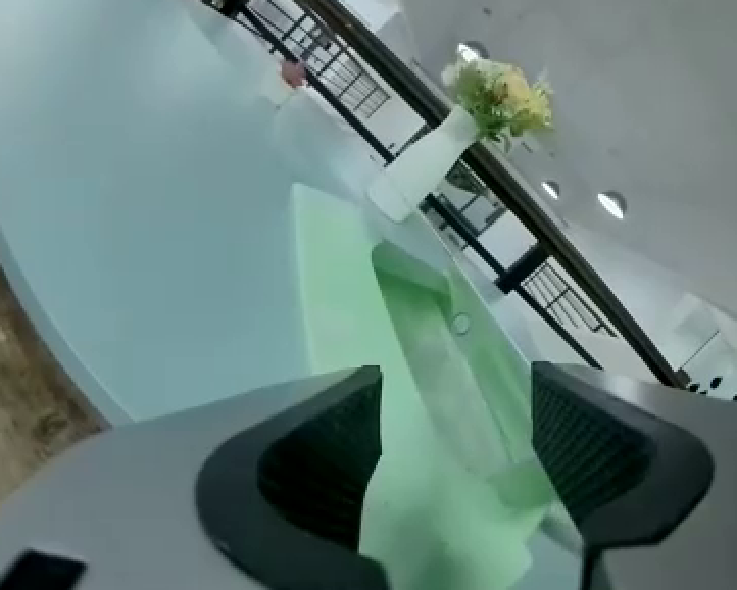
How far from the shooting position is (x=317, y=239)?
26.8cm

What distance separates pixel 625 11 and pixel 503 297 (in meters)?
3.378

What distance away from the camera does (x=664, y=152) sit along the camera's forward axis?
7.313 feet

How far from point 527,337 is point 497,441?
489mm

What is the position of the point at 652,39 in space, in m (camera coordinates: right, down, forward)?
(2.592, -2.340, 1.417)

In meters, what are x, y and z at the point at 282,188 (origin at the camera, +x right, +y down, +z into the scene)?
(-0.102, -0.116, 0.345)

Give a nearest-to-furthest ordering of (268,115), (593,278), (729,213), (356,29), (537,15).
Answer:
(268,115)
(356,29)
(593,278)
(729,213)
(537,15)

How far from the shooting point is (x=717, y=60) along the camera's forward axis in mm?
972

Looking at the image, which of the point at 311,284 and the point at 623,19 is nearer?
the point at 311,284

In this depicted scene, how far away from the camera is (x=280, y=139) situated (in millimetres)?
422

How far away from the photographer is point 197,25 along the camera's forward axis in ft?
1.407

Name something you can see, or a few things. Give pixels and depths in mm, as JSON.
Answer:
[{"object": "folder", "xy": [417, 343], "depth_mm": 338}]

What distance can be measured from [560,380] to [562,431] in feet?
0.059

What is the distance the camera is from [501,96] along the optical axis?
37.0 cm

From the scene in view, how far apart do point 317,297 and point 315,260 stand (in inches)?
1.50

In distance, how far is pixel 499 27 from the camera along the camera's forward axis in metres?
3.102

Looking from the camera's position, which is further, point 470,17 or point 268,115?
point 470,17

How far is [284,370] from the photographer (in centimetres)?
20.2
